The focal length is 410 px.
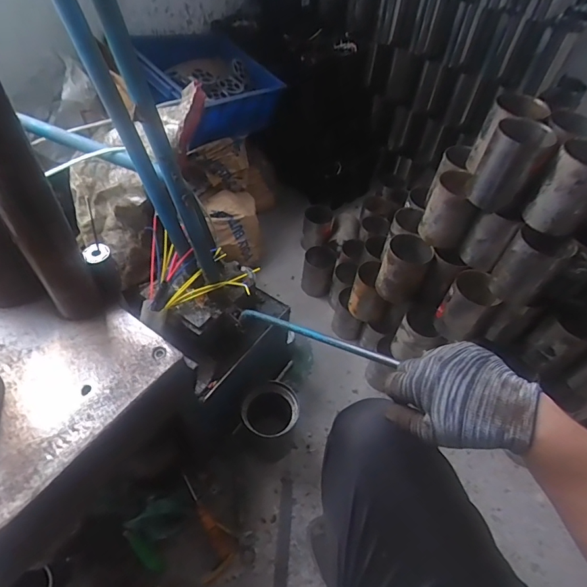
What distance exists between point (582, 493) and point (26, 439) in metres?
0.602

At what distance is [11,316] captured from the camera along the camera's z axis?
612mm

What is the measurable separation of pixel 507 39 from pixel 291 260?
902mm

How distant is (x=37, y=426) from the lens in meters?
0.514

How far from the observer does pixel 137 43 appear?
1157 mm

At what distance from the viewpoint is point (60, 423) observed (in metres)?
0.518

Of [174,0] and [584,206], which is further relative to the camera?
[174,0]

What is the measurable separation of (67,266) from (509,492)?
0.990 meters

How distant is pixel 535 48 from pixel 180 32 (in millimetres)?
1034

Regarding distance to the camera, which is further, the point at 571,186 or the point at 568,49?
the point at 568,49

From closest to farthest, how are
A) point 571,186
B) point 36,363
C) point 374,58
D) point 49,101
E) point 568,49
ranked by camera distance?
point 36,363, point 571,186, point 49,101, point 568,49, point 374,58

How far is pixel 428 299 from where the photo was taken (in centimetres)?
88.0

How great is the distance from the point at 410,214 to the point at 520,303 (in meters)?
0.294

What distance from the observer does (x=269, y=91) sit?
1.220 m

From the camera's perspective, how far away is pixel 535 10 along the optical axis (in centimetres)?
109.6

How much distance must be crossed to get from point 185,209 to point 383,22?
3.589 ft

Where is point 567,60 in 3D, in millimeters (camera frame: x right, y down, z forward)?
(771, -655, 1149)

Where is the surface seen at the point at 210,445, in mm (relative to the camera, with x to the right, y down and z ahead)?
(-183, 333, 897)

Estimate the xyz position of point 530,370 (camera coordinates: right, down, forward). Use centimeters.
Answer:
(47.7, 15.4, 82.1)

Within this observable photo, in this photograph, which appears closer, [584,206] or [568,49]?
[584,206]

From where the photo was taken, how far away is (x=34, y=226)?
19.22 inches

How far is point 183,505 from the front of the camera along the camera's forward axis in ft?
2.658

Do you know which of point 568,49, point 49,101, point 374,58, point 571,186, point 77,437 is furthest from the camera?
point 374,58
